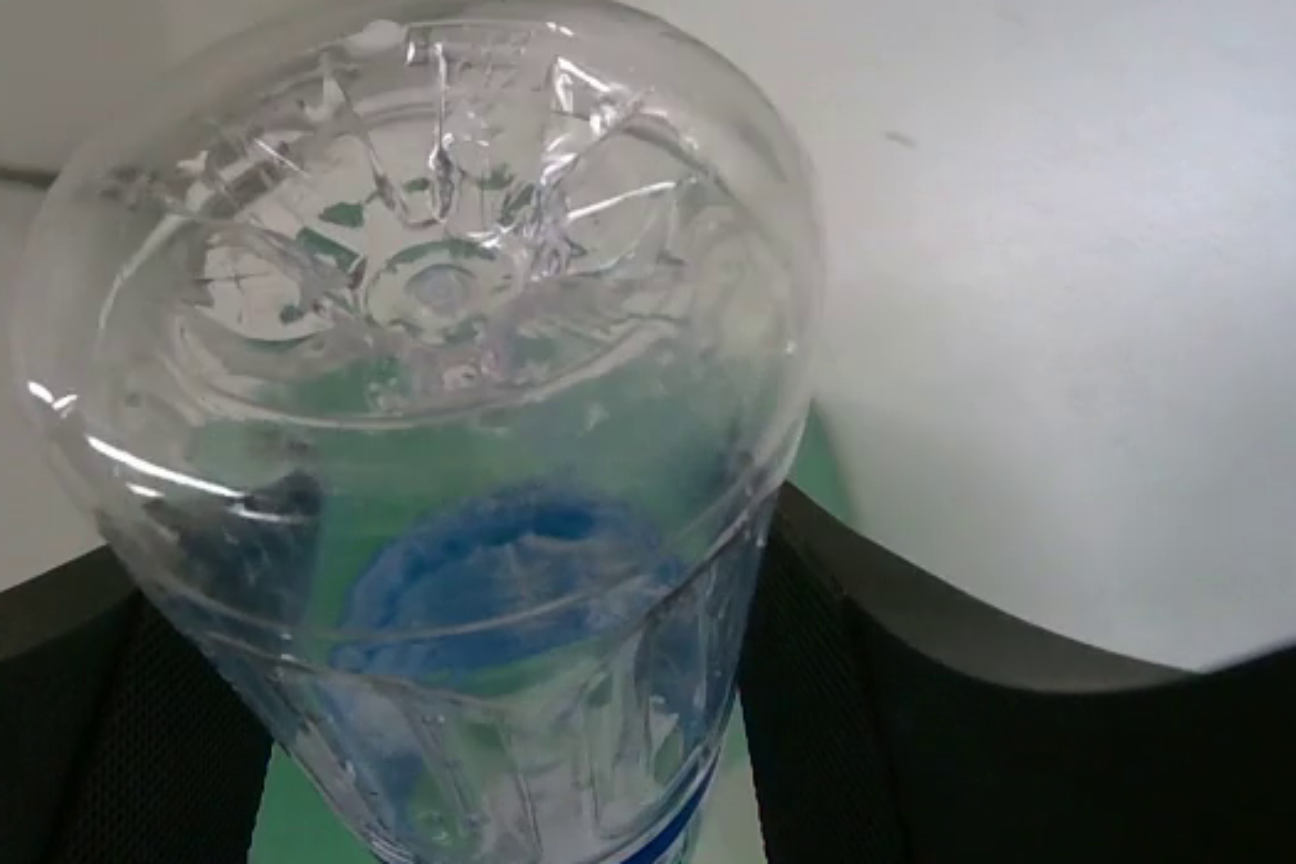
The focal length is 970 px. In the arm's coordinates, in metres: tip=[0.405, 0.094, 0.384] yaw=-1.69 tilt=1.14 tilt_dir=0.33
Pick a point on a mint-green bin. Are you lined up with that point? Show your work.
Mint-green bin: pixel (309, 862)
Going straight down, the gripper lands at: (1129, 441)
Gap right in the image: about -0.250 m
Gap up in the image: about -0.178 m
Image right, in the arm's axes = (cos(yaw), sin(yaw)) = (cos(-1.69), sin(-1.69)) = (-0.119, -0.993)
Image up, in the arm's axes = (-sin(yaw), cos(yaw)) = (0.993, -0.119)
Move = gap right * image right + gap up * image up = -0.250 * (-0.119, -0.993) + (-0.178) * (0.993, -0.119) = (-0.147, 0.269) m
Target = tip + move = (0.405, 0.094) + (-0.147, 0.269) = (0.258, 0.363) m
Distance to move = sqrt((-0.147)^2 + 0.269^2) = 0.307 m
Lined up (within 0.02 m)? 0.307 >= 0.02, so no
